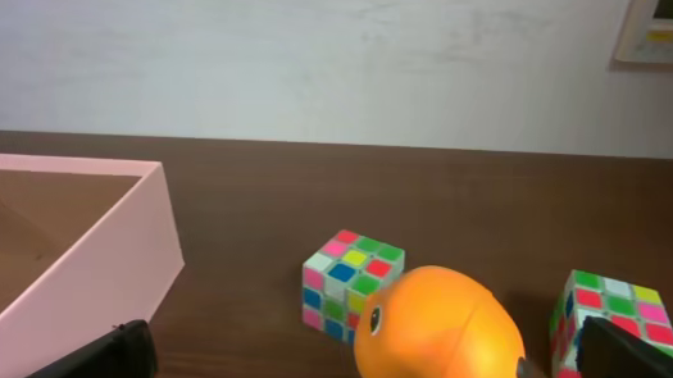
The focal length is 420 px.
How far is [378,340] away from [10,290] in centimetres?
34.0

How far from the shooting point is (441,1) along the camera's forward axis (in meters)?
0.536

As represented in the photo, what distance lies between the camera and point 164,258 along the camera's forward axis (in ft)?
1.122

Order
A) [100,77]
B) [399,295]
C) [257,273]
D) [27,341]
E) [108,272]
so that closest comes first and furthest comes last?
[399,295], [27,341], [108,272], [257,273], [100,77]

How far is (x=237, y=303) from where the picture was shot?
339 mm

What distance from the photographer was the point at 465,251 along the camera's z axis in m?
0.399

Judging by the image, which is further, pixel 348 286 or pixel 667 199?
pixel 667 199

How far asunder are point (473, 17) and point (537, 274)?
35.1 cm

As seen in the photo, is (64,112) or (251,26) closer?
(251,26)

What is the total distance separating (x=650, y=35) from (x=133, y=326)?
26.38 inches

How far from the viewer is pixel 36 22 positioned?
1.901 feet

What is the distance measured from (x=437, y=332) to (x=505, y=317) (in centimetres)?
3.0

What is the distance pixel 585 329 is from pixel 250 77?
0.573 metres

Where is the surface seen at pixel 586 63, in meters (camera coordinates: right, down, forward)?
(0.348, -0.175, 0.560)

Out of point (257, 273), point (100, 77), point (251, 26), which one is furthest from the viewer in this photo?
point (100, 77)

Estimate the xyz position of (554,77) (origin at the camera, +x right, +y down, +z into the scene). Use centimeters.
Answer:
(30.8, -15.8, 57.2)

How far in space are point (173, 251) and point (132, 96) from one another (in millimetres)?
362

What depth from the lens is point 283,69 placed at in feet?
1.943

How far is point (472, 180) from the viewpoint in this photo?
529 mm

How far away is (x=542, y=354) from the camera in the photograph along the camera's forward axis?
0.965 ft

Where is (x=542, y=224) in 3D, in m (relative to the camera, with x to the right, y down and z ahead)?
(0.225, 0.039, 0.441)

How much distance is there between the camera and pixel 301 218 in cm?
44.7

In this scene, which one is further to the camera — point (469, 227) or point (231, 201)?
point (231, 201)
